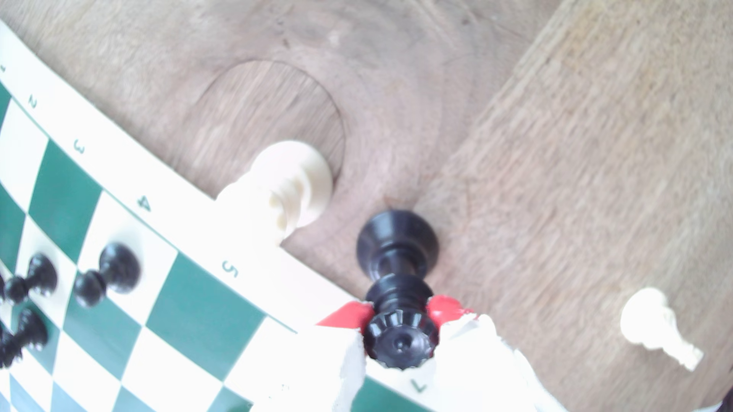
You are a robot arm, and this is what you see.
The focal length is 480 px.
**Question:** What depth does the camera see the point at (74, 269) at?
**Answer:** 149 mm

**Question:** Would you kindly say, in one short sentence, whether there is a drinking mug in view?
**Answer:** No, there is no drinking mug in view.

**Question:** what's the real distance the black queen seen at (399, 293) to the point at (436, 34)
**Answer:** 78 mm

**Question:** how far away is the black queen seen at (399, 293) from the camera in this shot
**Answer:** 112 mm

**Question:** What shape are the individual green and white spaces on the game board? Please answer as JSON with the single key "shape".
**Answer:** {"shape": "square"}

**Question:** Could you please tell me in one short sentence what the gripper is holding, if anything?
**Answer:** The gripper is holding a black chess piece with a notched crown.

**Question:** How far off is the point at (233, 42) from whoever took this picture?
**Answer:** 135 mm

